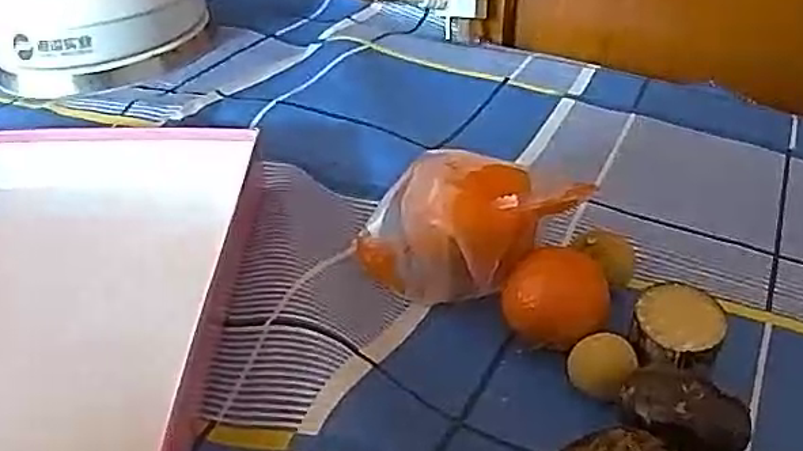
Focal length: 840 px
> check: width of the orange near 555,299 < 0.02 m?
no
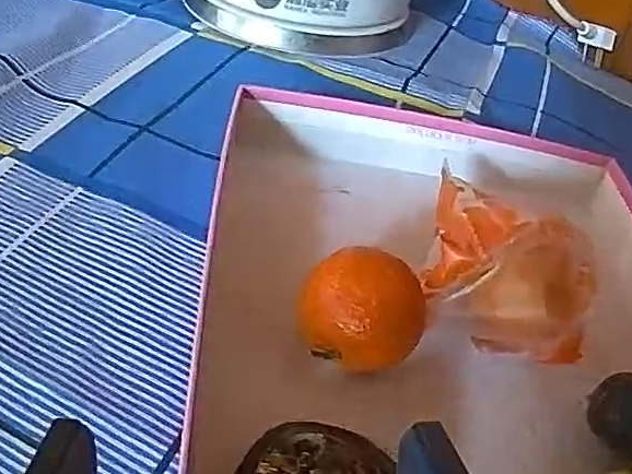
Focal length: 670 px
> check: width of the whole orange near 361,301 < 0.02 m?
no
